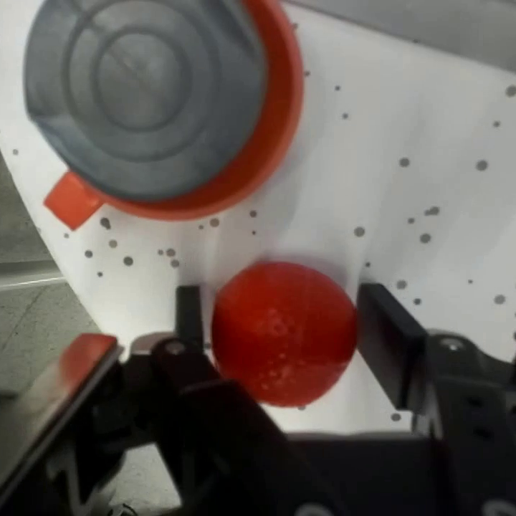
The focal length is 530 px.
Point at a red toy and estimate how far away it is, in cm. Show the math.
Position in the image: (282, 351)
Endpoints: (222, 286), (341, 375)
Apparent span = sqrt((341 - 222)^2 + (375 - 286)^2) = 149 px
Real span ≈ 4.2 cm
Depth = focal length * real span / apparent span = 530 * 4.2 / 149 = 14.9 cm
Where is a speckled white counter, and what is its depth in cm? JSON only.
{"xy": [454, 236], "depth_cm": 15.9}
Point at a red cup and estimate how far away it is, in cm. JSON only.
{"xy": [286, 107], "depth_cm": 11.4}
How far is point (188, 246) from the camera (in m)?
0.172
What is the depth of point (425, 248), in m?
0.162
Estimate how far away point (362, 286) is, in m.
0.165
